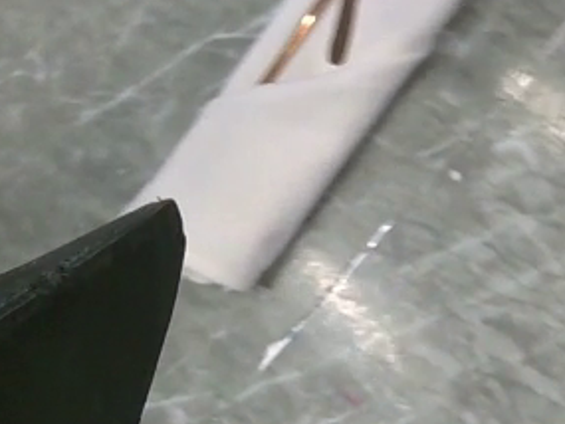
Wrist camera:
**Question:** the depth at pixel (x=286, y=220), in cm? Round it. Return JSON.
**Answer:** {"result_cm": 43}

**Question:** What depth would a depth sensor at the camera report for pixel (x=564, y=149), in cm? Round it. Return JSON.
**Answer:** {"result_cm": 39}

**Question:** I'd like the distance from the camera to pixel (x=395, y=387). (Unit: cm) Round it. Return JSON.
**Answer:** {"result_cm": 41}

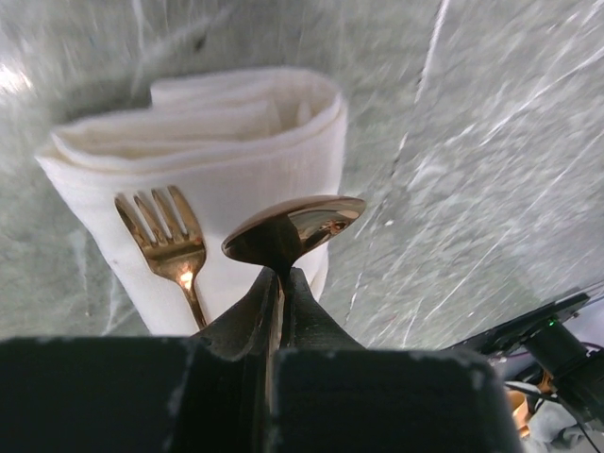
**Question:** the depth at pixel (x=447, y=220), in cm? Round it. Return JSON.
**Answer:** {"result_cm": 25}

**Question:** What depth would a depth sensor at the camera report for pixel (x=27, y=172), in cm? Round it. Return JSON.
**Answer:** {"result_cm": 12}

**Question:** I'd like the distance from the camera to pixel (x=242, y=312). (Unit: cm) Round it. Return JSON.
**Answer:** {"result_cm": 9}

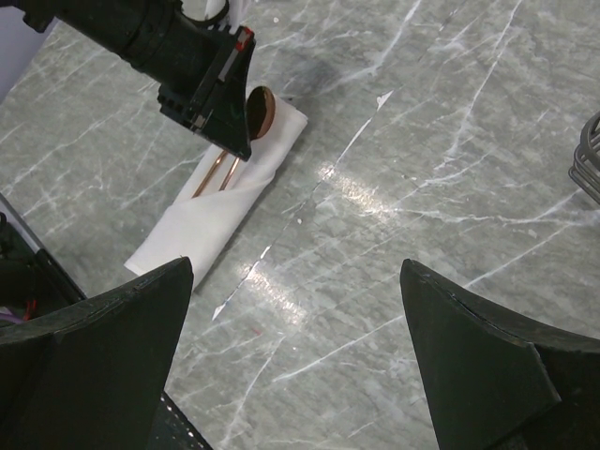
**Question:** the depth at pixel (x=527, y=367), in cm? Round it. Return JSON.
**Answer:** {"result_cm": 6}

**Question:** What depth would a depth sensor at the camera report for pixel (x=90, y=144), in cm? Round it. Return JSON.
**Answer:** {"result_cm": 51}

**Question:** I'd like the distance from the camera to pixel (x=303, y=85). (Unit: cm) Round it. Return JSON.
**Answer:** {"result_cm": 43}

